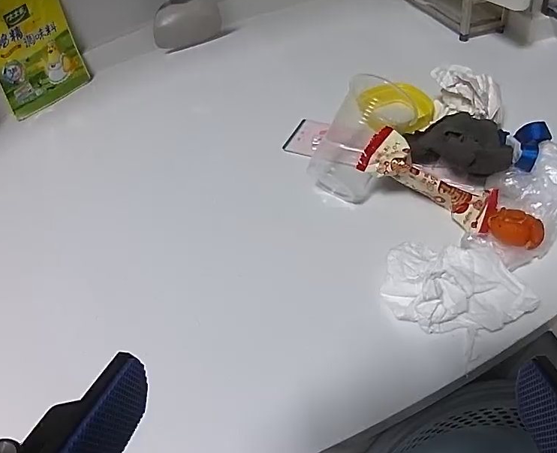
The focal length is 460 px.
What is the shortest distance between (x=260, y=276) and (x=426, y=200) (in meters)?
0.157

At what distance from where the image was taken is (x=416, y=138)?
15.52 inches

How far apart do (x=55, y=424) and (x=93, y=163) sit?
452mm

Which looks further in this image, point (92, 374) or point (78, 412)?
point (92, 374)

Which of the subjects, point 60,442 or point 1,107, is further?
point 1,107

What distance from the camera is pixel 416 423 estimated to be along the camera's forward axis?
334 millimetres

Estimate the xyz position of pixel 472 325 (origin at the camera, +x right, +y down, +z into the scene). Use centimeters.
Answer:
(13.8, 7.2, 30.5)

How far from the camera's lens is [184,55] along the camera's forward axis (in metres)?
0.610

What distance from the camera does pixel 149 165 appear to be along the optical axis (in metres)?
0.468

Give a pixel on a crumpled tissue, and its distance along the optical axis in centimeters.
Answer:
(472, 91), 40.4 centimeters

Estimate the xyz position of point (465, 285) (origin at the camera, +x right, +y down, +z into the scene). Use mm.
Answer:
(136, 43, 316)

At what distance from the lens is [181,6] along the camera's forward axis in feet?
1.794

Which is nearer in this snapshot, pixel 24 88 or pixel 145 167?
pixel 145 167

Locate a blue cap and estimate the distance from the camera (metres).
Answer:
(532,136), 0.341 metres

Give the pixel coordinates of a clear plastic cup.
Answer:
(348, 158)

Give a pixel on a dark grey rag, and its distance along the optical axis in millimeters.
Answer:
(461, 151), 347 millimeters

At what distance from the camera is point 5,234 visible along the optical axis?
43.9 centimetres

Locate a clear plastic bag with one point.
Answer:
[543,185]

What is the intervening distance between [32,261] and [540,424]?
17.41 inches

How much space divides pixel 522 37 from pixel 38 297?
0.666 meters

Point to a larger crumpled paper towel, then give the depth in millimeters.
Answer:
(450, 290), 312 millimeters

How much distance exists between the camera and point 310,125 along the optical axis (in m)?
0.470

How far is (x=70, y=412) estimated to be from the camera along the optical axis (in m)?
0.085
